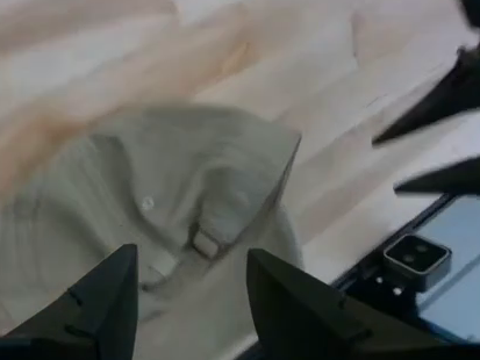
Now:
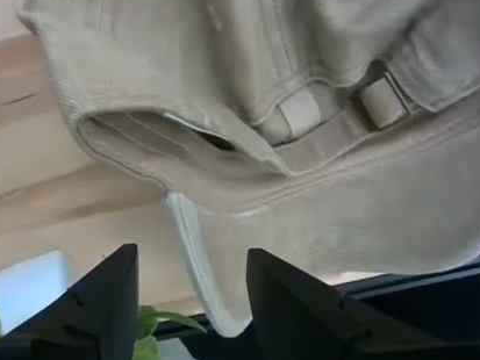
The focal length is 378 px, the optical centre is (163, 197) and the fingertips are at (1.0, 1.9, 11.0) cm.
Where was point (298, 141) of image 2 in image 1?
[170, 279]
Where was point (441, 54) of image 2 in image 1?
[219, 215]
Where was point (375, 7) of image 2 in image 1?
[176, 207]
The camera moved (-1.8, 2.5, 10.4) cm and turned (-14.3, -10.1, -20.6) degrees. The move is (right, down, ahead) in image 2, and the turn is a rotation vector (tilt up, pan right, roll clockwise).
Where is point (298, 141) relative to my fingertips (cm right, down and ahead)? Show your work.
Match in image 1: (170, 279)
Lens distortion: small
Corrected for the turn = (170, 279) rotated by (14.3, 10.1, 20.6) degrees = (223, 195)
Parallax in x = 223 - 298 = -75 px
Pixels from centre = 223 - 163 = 60 px
Depth = (focal length × move right - pixels from centre × move ahead) / parallax = (378 × (-1.8) - 60 × 10.4) / (-75) = (-680.4 - 624) / (-75) = -1304.4 / (-75) = 17.4 cm
Right of the camera = (x - centre x) × depth / focal length = (298 - 163) × 17.4 / 378 = 6.2 cm
Down from the camera = (y - centre y) × depth / focal length = (141 - 197) × 17.4 / 378 = -2.6 cm
From the fingertips = (right, down, depth) - fingertips = (6.2, -2.6, 17.4) - (1.0, 1.9, 11.0) = (5.2, -4.5, 6.4) cm
Between the fingers? no
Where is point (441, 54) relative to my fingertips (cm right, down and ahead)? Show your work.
Match in image 1: (219, 215)
Lens distortion: small
Corrected for the turn = (219, 215) rotated by (14.3, 10.1, 20.6) degrees = (296, 152)
Parallax in x = 296 - 441 = -145 px
Pixels from centre = 296 - 163 = 133 px
Depth = (focal length × move right - pixels from centre × move ahead) / parallax = (378 × (-1.8) - 133 × 10.4) / (-145) = (-680.4 - 1383.2) / (-145) = -2063.6 / (-145) = 14.2 cm
Right of the camera ≈ 10.6 cm
Down from the camera ≈ -5.5 cm
From the fingertips = (right, down, depth) - fingertips = (10.6, -5.5, 14.2) - (1.0, 1.9, 11.0) = (9.6, -7.4, 3.2) cm
Between the fingers? no
